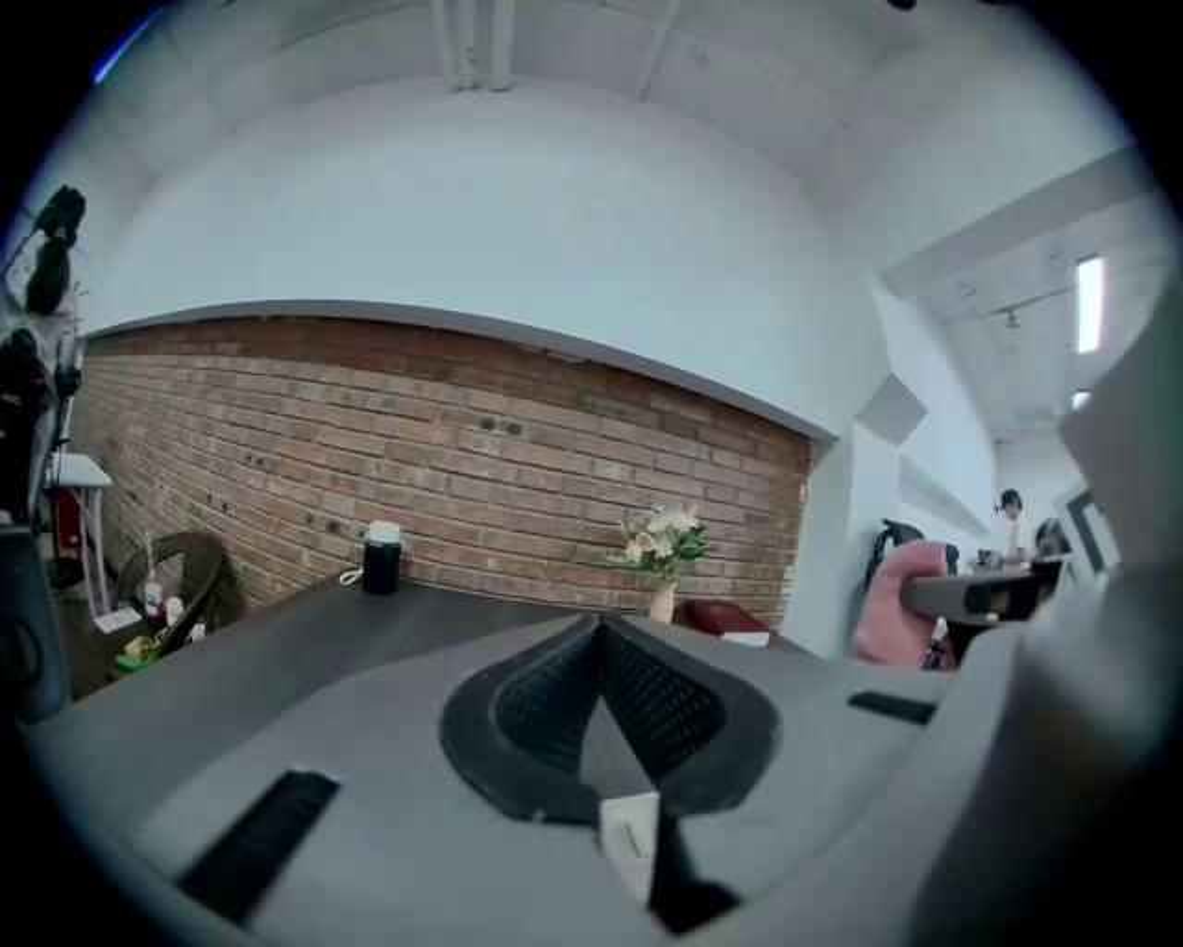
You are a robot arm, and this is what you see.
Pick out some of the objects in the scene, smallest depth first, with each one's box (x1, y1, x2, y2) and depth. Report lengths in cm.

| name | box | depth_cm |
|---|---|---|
| black jar with white lid | [362, 522, 401, 596] | 52.1 |
| white flower bouquet | [608, 507, 706, 584] | 59.6 |
| pink vase | [649, 583, 677, 623] | 65.0 |
| dark red book | [684, 599, 771, 636] | 66.0 |

